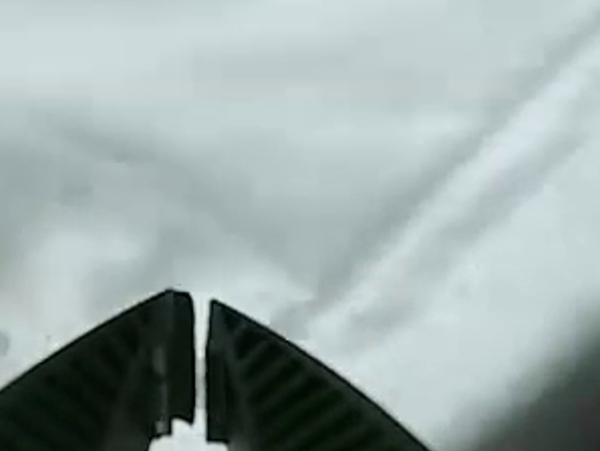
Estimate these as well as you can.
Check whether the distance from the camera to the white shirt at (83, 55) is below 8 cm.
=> No
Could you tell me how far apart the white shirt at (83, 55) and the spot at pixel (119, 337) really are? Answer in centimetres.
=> ~8.8 cm
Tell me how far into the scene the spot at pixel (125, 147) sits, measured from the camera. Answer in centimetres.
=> ~19.9 cm
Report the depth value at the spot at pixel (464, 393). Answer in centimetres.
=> ~23.0 cm
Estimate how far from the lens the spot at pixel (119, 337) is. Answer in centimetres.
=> ~12.4 cm
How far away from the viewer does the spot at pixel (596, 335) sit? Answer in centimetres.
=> ~22.8 cm
